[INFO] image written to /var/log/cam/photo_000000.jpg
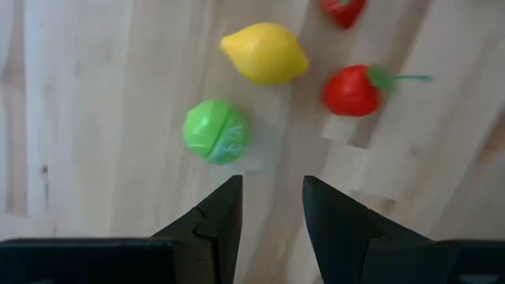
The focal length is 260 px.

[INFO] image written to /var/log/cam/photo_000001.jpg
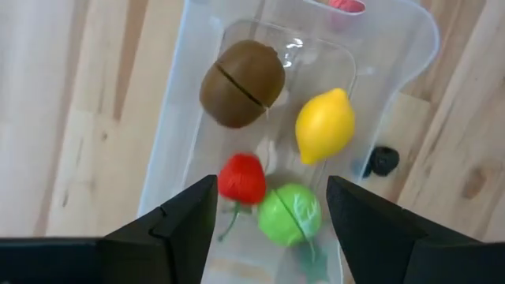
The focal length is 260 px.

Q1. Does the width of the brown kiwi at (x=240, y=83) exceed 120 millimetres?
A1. No.

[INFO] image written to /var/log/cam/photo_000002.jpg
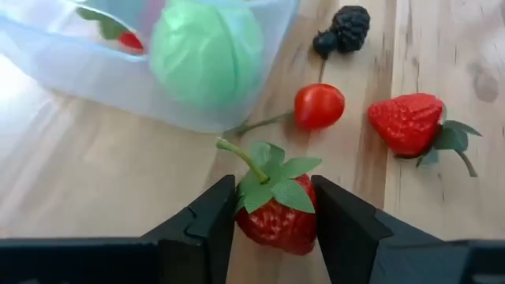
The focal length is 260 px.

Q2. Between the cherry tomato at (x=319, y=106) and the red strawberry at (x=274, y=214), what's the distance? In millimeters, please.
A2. 59 millimetres.

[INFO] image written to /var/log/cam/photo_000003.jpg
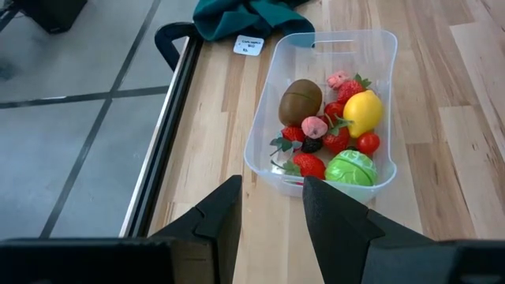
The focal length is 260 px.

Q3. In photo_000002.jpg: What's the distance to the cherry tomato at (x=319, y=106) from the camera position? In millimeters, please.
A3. 120 millimetres.

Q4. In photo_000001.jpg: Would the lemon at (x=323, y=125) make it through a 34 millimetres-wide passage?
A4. No.

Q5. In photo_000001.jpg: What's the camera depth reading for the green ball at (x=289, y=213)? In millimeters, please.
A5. 193 millimetres.

